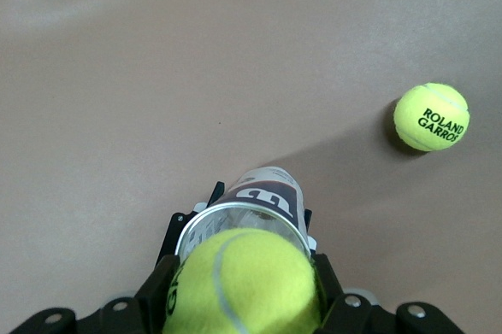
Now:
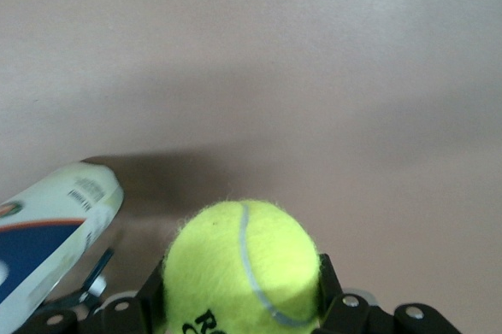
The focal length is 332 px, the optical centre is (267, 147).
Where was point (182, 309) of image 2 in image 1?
moved
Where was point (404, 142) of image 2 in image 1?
out of view
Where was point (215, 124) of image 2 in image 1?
[377, 98]
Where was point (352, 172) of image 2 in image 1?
out of view
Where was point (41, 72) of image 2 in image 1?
[222, 96]
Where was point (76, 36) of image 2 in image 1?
[247, 58]
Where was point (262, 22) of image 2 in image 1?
[397, 1]
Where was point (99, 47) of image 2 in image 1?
[267, 61]
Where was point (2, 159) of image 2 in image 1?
[197, 184]
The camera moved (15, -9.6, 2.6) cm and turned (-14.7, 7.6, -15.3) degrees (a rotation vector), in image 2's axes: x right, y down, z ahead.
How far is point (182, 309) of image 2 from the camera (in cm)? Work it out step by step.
Match in image 1: it moved, so can't triangulate
Depth ≈ 11.4 cm
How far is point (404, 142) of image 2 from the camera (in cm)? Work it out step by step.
Match in image 1: out of view, so can't triangulate
Depth ≈ 33.9 cm
